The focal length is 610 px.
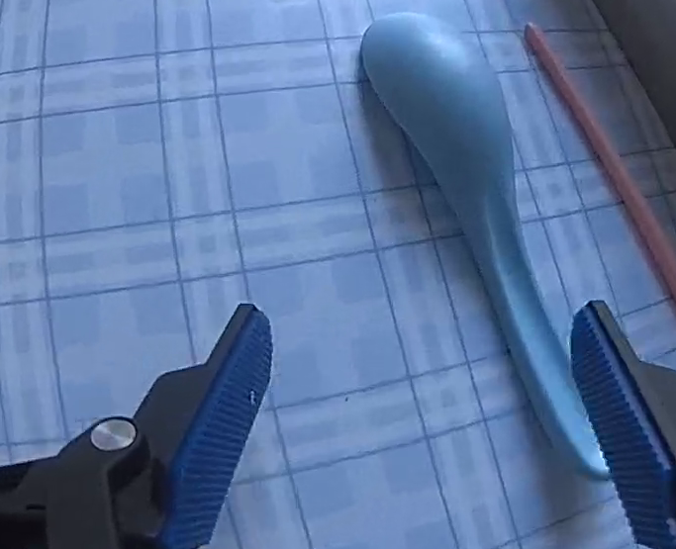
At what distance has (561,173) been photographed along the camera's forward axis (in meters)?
0.177

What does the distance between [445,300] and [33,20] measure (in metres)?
0.147

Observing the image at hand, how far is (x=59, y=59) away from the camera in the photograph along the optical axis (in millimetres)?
156

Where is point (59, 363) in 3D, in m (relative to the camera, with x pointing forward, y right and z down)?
(0.138, -0.068, 0.024)

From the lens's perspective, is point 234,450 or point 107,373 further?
point 107,373

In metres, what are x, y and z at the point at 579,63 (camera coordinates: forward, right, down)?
(0.190, 0.083, -0.072)

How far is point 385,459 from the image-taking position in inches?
5.78

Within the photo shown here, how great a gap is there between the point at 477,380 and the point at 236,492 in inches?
2.67

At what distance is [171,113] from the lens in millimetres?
159

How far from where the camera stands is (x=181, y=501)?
0.075 meters

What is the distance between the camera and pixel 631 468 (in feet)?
0.270

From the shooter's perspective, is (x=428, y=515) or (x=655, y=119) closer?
(x=428, y=515)

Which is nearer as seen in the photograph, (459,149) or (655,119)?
(459,149)

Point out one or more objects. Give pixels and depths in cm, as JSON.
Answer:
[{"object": "spoon", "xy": [454, 165], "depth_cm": 15.7}]

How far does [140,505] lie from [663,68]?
20.0cm

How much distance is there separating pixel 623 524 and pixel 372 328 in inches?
3.65

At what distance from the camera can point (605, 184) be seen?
0.587 feet

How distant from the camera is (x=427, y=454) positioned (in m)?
0.149
